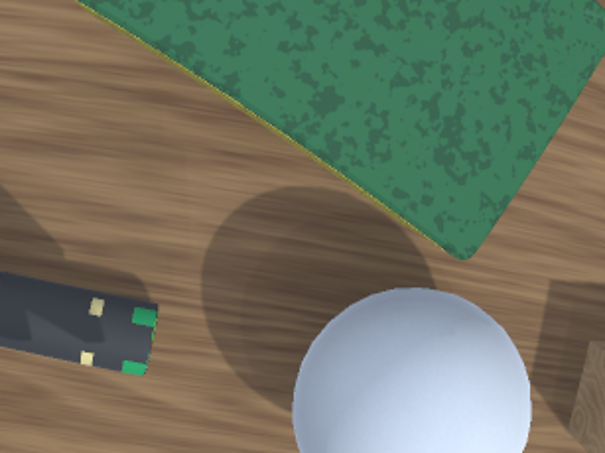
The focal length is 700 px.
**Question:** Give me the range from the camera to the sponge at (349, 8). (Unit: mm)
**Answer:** 130 mm

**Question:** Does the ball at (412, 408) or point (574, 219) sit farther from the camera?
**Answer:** point (574, 219)

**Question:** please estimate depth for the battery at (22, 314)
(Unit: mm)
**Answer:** 150 mm

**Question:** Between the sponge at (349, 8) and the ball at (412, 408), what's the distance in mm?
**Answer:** 78 mm

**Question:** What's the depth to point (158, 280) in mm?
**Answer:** 172 mm

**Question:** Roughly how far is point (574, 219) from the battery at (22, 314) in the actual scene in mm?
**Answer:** 149 mm

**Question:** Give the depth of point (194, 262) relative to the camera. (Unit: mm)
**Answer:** 173 mm

